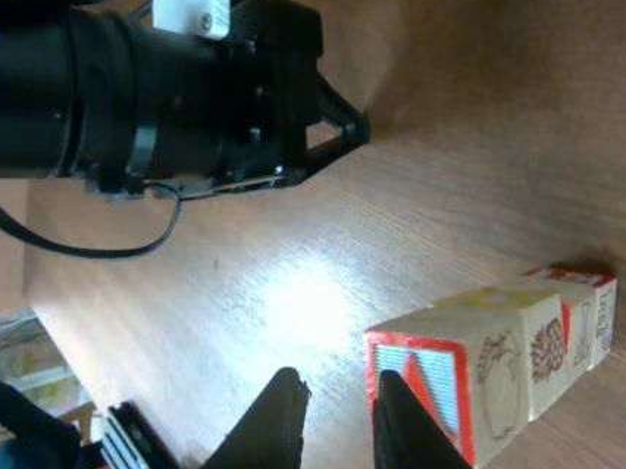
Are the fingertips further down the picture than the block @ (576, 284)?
yes

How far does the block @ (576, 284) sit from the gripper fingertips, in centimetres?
11.7 cm

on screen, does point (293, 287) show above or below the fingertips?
above

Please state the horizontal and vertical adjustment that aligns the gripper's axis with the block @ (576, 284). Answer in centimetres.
right: 8.7 cm, down: 2.2 cm

